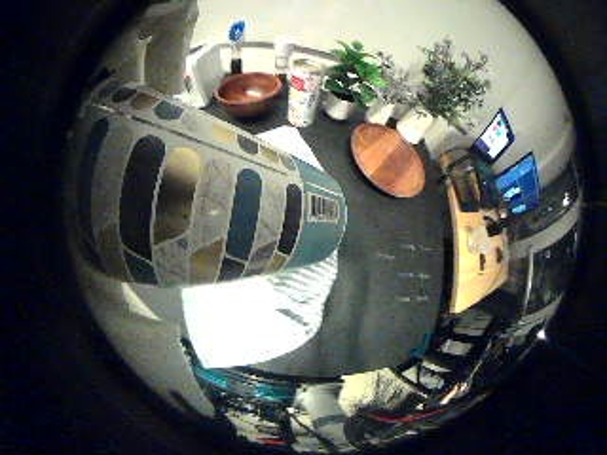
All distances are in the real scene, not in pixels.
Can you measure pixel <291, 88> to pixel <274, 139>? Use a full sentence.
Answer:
Measured in 3D, the distance from pixel <291, 88> to pixel <274, 139> is 13.7 cm.
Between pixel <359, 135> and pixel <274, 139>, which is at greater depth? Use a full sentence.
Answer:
From the camera's viewpoint, the farther of pixel <359, 135> and pixel <274, 139> is pixel <359, 135>.
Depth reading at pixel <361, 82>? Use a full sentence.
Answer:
The distance from the camera to pixel <361, 82> comes out to 31.8 cm.
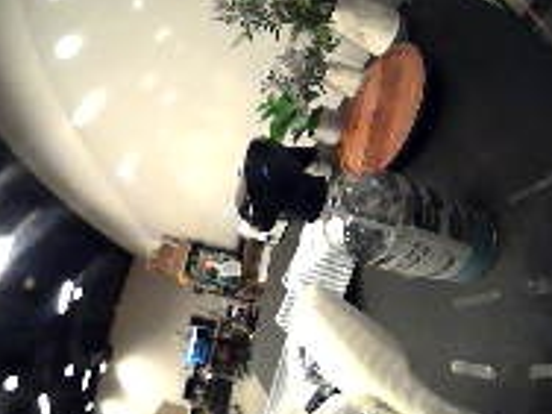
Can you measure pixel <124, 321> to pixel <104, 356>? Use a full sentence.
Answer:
Measured in 3D, the distance from pixel <124, 321> to pixel <104, 356> is 113.2 cm.
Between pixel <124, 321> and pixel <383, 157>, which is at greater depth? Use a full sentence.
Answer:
From the camera's viewpoint, the farther of pixel <124, 321> and pixel <383, 157> is pixel <124, 321>.
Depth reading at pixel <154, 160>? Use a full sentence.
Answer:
The distance from the camera to pixel <154, 160> comes out to 133.0 cm.
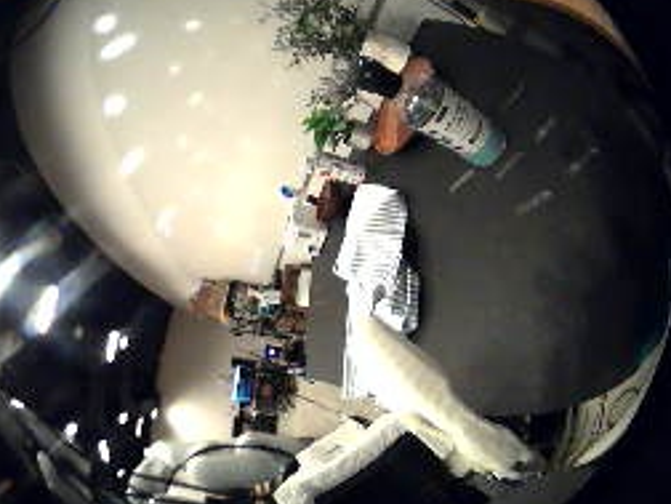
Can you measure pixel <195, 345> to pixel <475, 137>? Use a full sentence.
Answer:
Measured in 3D, the distance from pixel <195, 345> to pixel <475, 137> is 641.1 cm.
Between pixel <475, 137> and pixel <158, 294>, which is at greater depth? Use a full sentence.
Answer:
From the camera's viewpoint, the farther of pixel <475, 137> and pixel <158, 294> is pixel <158, 294>.
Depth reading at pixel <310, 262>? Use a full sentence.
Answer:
The distance from the camera to pixel <310, 262> comes out to 190.2 cm.
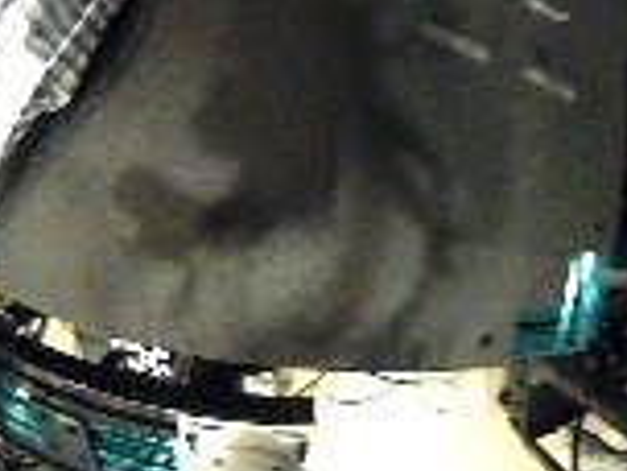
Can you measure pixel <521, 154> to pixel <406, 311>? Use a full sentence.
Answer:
Measured in 3D, the distance from pixel <521, 154> to pixel <406, 311> is 12.9 cm.
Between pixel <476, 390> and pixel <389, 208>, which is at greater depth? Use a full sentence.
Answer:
From the camera's viewpoint, the farther of pixel <476, 390> and pixel <389, 208> is pixel <476, 390>.
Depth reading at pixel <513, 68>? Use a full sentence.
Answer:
The distance from the camera to pixel <513, 68> comes out to 15.9 cm.
